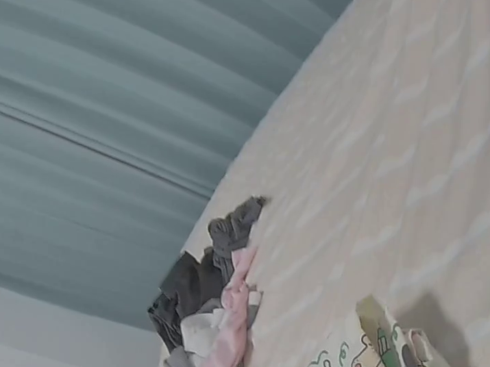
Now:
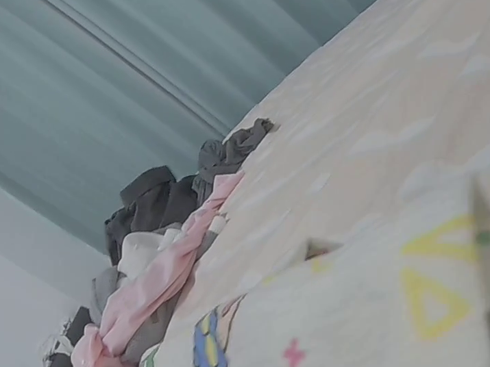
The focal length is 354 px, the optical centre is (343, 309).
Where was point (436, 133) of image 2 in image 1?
[402, 244]
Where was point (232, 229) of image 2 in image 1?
[271, 302]
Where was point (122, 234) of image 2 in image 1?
[171, 318]
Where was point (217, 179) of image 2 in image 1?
[234, 254]
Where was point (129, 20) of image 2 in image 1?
[91, 113]
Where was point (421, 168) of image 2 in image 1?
[399, 270]
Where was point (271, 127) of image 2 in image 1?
[264, 202]
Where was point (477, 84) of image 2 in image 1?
[419, 207]
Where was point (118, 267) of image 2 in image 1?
[185, 348]
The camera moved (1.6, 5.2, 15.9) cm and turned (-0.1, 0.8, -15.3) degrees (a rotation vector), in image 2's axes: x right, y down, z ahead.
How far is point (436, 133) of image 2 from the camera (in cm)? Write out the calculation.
Match in image 1: (402, 244)
Lens distortion: too large to triangulate
Depth: about 18.5 cm
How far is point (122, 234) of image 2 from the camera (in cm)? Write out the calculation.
Match in image 1: (171, 318)
Lens distortion: too large to triangulate
Depth: about 58.4 cm
